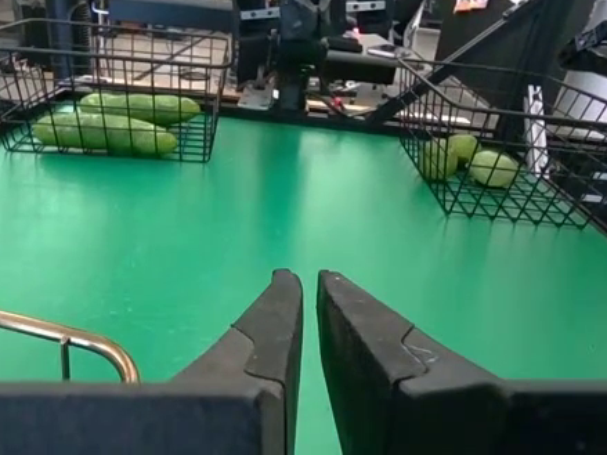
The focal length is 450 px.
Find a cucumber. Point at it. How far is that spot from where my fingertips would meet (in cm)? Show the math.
Where the fingertips would meet: at (310, 288), depth ≈ 11.0 cm
Cucumber: at (162, 109), depth ≈ 62.0 cm
Ahead = object depth - fingertip depth = 62.0 - 11.0 = 51.0 cm
Right of the fingertips ≈ -15.8 cm
Down from the fingertips ≈ -15.8 cm
Straight-line distance = √(ahead² + right² + down²) = √(51.0² + (-15.8)² + (-15.8)²) = 55.7 cm
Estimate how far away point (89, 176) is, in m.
0.50
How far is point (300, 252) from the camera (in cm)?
40.0
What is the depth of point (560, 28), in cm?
65.0
